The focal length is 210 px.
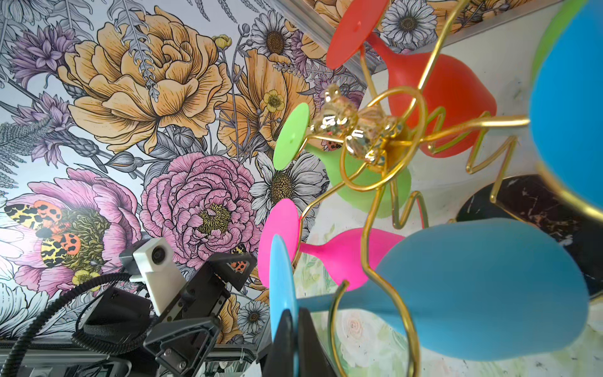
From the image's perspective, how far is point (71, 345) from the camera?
1.829 feet

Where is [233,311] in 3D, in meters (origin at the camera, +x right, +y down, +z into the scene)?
(-0.215, 0.363, 0.731)

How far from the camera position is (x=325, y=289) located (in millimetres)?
565

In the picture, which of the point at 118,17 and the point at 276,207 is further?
the point at 118,17

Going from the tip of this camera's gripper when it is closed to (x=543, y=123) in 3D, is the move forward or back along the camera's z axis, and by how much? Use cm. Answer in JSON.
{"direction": "back", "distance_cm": 3.4}

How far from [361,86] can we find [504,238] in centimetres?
72.8

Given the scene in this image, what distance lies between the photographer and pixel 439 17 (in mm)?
461

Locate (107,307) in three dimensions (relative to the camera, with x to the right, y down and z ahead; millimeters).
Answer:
(-239, 127, 268)

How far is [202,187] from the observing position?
603 millimetres

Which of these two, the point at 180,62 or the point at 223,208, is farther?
the point at 223,208

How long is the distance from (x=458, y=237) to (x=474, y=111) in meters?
0.143

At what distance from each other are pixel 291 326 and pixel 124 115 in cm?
62.6

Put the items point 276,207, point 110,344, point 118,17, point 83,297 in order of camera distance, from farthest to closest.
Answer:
point 83,297 > point 118,17 > point 110,344 > point 276,207

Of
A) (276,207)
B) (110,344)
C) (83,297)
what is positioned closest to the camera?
(276,207)

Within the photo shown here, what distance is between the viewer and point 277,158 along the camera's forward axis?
257 millimetres

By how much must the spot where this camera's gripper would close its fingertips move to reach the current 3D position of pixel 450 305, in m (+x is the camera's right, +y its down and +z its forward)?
(0.082, 0.001, 0.016)

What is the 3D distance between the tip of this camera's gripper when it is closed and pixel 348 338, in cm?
45.0

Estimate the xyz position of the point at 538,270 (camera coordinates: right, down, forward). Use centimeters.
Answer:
(13.5, 3.6, 11.6)

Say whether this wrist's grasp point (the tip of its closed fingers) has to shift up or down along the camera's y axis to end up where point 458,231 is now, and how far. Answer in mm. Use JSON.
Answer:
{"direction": "up", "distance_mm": 32}

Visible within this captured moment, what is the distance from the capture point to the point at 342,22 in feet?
0.667

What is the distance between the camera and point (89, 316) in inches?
10.11

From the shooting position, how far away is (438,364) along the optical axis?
1.023 feet

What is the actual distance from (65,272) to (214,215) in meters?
0.372

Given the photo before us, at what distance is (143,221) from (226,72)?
1.416 ft

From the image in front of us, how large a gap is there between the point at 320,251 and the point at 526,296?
14.1 cm

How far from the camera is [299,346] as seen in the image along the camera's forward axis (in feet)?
0.238

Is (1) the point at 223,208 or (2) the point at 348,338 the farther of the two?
(1) the point at 223,208
